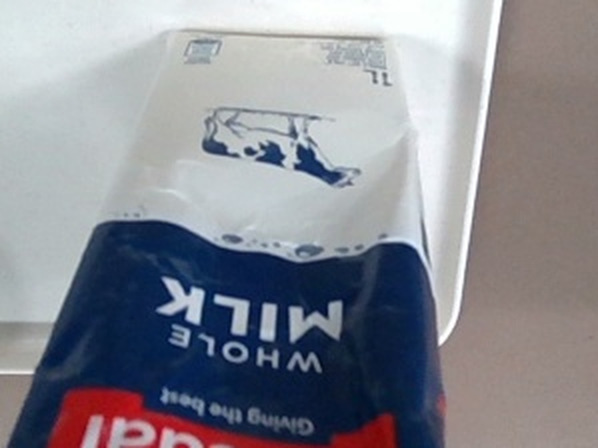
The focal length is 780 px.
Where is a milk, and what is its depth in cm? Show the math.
Location: (247, 375)
Edges: (33, 384), (441, 384)
Size in pixels = 441 - 33 = 408 px
Actual size ≈ 7.2 cm
Distance from the camera = focal length × actual size / size in pixels = 780 × 7.2 / 408 = 13.8 cm
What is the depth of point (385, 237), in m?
0.17
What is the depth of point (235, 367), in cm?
13.9
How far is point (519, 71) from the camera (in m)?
0.26
